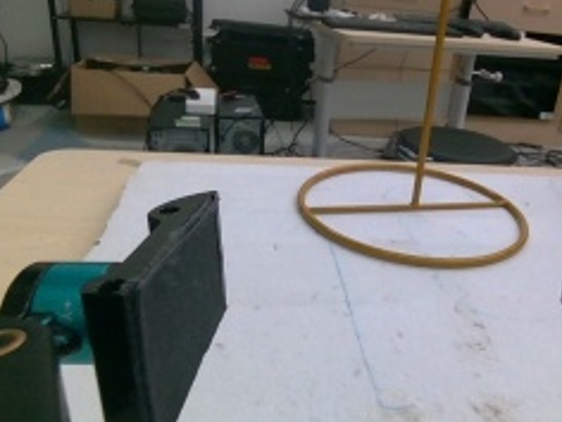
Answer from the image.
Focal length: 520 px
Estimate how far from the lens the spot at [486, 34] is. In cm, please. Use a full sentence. From where the picture was taken, the spot at [486, 34] is about 176 cm away.
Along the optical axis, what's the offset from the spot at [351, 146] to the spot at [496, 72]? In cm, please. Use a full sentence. The range offset of the spot at [496, 72] beyond the spot at [351, 146] is 44 cm.
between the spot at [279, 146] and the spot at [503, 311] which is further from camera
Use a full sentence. In this photo, of the spot at [279, 146] and the spot at [503, 311], the more distant one is the spot at [279, 146].
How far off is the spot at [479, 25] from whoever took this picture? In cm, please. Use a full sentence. Seen from the camera, the spot at [479, 25] lies at a depth of 178 cm.
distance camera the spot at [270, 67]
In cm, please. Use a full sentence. Looking through the camera, the spot at [270, 67] is about 263 cm away.
